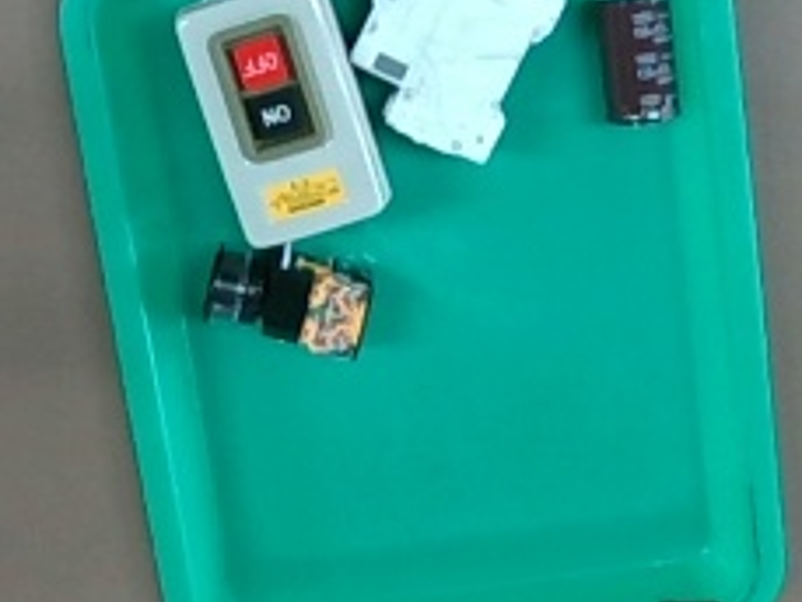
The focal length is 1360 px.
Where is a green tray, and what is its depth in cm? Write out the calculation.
Position in the image: (541, 456)
Endpoints: (112, 327), (754, 238)
Size in the image = sqrt((754 - 112)**2 + (327 - 238)**2) = 648 px
True size ~ 26.1 cm
Depth = focal length * true size / size in the image = 1360 * 26.1 / 648 = 54.8 cm
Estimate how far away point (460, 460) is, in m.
0.590
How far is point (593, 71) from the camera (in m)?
0.558
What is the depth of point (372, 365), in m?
0.583
